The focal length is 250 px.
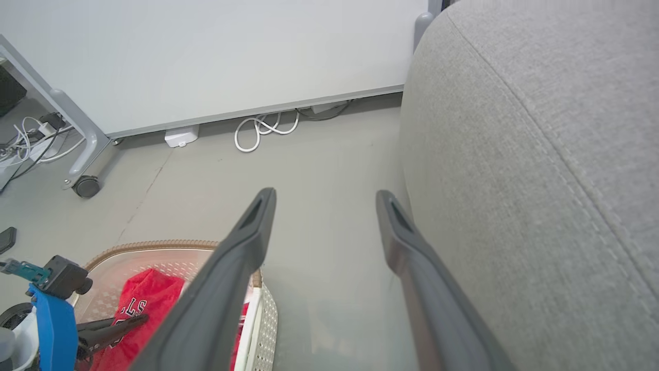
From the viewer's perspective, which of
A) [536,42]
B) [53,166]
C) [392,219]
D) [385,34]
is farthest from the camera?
[53,166]

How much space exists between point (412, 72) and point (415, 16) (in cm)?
29.9

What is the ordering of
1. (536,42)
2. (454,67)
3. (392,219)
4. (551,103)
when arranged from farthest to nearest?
(454,67)
(536,42)
(551,103)
(392,219)

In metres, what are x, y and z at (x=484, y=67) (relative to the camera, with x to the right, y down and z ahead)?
(0.125, -0.092, 0.197)

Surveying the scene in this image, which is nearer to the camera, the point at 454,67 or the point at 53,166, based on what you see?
the point at 454,67

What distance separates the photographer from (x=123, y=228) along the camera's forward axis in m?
0.601

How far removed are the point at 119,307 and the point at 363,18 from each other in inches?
27.08

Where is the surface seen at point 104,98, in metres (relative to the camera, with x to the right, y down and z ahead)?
(-0.609, -0.229, 0.665)

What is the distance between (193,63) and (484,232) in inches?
27.22

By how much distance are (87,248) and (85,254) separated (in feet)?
0.055

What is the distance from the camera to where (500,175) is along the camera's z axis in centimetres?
15.4

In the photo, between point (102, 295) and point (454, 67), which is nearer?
point (454, 67)

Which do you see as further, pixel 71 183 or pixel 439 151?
pixel 71 183

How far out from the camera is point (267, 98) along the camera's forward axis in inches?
26.76

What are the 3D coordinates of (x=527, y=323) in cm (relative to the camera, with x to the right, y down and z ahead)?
(10.0, 7.0, 12.0)

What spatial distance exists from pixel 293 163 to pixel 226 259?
583mm

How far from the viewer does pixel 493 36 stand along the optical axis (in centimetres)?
20.8

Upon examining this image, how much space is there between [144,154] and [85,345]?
672 mm

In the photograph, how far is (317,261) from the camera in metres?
0.468

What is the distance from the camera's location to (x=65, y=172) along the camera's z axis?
31.62 inches

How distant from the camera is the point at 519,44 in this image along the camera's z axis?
7.30 inches

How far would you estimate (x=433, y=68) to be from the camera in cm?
26.6

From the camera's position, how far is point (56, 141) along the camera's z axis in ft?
3.099
